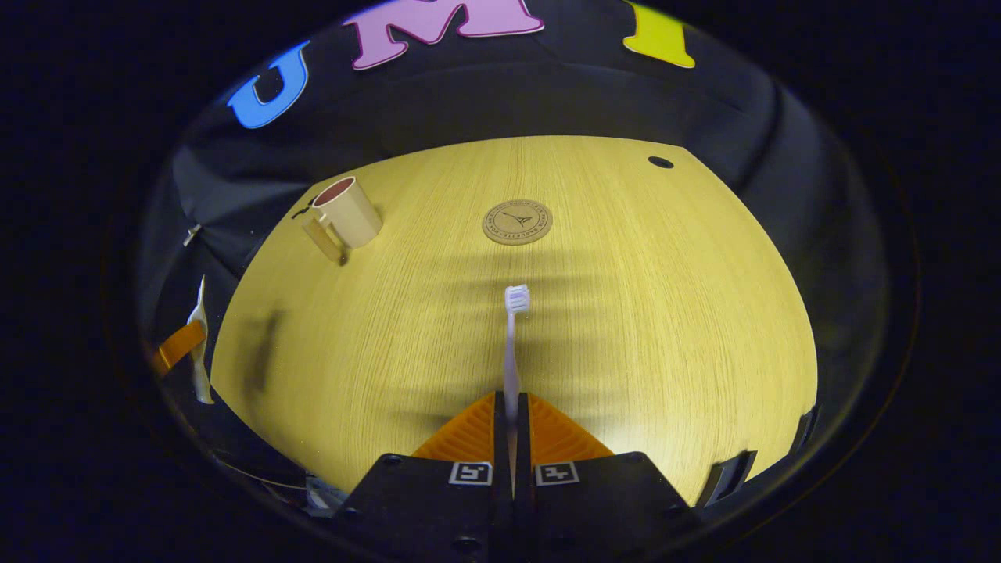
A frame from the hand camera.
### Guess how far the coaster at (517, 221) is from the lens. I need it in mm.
~310 mm

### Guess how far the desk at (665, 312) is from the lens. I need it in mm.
~216 mm

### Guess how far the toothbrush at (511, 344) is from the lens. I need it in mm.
~162 mm

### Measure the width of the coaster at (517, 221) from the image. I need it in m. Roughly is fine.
~0.09 m

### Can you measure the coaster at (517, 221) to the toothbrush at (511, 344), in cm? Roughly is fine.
~20 cm

